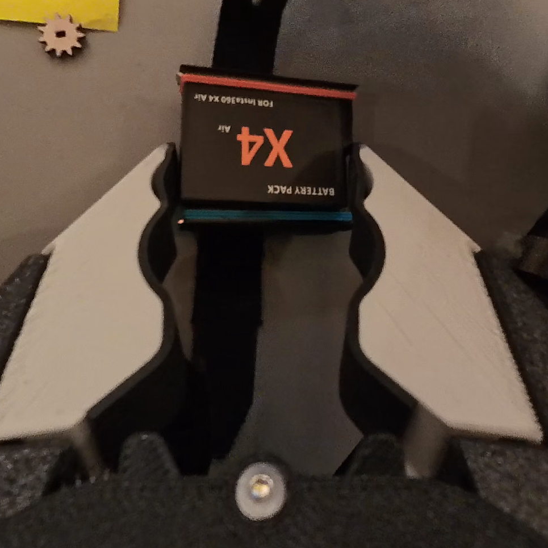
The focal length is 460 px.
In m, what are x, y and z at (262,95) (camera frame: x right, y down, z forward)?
(-0.004, -0.054, 0.130)

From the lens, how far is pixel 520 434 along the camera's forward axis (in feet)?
0.218

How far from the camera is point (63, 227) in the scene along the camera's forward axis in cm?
14.4

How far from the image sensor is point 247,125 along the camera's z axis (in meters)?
0.129

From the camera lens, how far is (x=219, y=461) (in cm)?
15.3

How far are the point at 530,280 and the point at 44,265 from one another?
151 mm

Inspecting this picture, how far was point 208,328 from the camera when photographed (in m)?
0.151

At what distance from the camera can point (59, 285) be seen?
0.278 feet

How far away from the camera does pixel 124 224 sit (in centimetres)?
9.8

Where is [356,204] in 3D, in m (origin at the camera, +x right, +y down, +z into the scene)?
(0.022, -0.020, 0.122)

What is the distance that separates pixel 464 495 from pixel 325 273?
0.344 ft

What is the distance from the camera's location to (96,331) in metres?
0.077

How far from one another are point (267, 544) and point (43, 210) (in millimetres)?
125

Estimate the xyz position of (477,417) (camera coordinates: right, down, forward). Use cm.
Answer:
(2.8, 1.9, 6.8)

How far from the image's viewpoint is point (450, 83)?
16.7 centimetres
